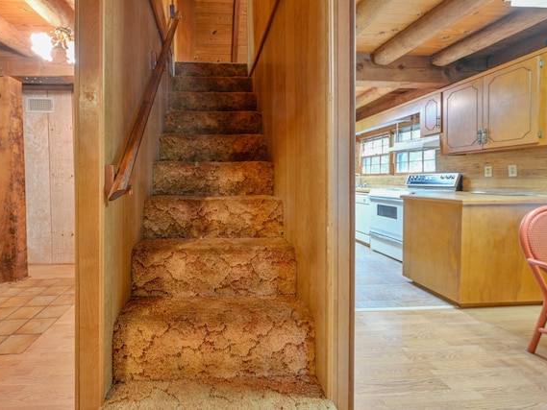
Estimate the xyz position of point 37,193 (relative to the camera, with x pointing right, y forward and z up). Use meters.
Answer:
(-3.17, 4.15, 0.15)

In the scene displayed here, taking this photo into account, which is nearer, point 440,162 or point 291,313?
point 291,313

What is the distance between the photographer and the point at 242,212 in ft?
6.47

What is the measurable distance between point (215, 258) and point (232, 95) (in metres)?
1.88

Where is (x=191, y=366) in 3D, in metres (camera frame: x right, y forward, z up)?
(-0.36, 1.40, -0.72)

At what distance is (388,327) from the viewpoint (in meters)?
2.32

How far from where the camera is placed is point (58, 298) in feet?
9.55

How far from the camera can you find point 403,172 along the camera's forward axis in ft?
17.9

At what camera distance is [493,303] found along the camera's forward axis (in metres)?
2.75

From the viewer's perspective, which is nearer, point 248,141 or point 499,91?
point 248,141

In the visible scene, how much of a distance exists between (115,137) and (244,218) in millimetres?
880

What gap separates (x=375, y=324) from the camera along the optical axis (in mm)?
2381

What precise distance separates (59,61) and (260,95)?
8.10 feet

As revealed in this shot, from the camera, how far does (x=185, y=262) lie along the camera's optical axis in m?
1.64

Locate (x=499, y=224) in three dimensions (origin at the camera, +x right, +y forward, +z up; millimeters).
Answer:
(1904, 2735, -162)

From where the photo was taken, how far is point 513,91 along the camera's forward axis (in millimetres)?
2939

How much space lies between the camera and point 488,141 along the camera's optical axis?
324cm

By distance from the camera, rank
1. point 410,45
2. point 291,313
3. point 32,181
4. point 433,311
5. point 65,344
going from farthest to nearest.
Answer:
point 32,181 → point 410,45 → point 433,311 → point 65,344 → point 291,313

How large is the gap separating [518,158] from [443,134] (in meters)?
0.80

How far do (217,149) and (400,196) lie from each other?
2.51 m

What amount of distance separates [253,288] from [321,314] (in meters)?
0.47

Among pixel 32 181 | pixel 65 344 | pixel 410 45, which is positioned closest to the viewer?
pixel 65 344

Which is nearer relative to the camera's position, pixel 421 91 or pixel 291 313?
pixel 291 313
